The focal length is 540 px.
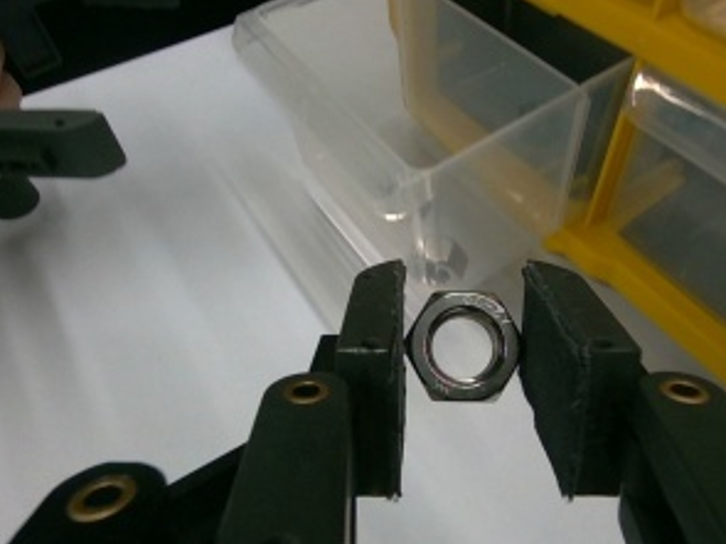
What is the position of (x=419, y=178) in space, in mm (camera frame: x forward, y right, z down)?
(149, 16, -26)

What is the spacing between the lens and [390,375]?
74 millimetres

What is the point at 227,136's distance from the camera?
33.5 cm

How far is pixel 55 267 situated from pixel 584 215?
261 mm

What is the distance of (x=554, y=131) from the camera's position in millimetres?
171

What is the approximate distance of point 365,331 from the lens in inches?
3.04

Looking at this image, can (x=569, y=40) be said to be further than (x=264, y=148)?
No

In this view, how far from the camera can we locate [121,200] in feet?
1.024

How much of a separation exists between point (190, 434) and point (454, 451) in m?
0.106

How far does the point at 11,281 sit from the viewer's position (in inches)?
11.22

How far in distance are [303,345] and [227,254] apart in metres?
0.070

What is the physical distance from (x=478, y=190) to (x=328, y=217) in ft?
0.418

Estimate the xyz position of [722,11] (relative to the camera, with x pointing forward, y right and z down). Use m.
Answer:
(0.138, 0.100, -0.073)

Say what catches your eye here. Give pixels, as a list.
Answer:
- steel hex nut (466, 345)

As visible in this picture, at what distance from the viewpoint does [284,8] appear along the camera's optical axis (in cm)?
21.8

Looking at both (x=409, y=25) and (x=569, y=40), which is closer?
(x=569, y=40)

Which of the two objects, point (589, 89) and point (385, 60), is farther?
point (385, 60)

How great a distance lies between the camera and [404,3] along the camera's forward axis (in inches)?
9.29
